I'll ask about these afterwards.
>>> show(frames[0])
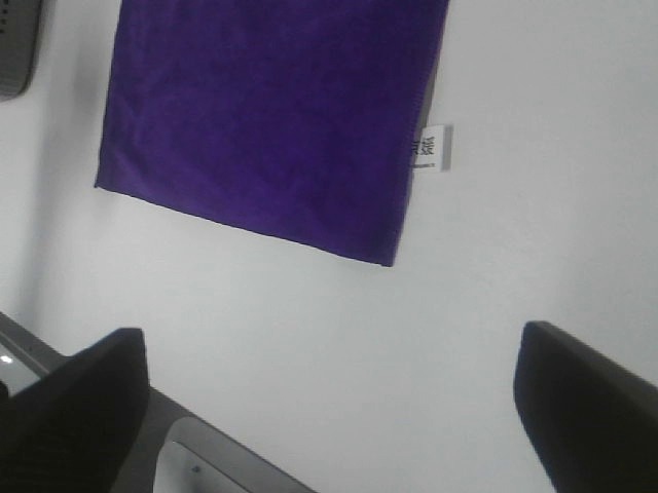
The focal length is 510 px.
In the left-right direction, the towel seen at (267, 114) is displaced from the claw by 3 centimetres left.
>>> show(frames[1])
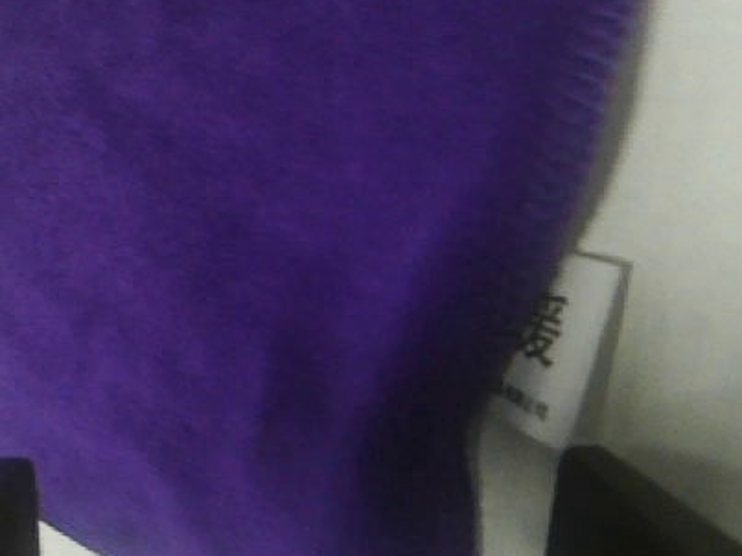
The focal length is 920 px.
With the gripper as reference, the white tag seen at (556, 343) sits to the right.
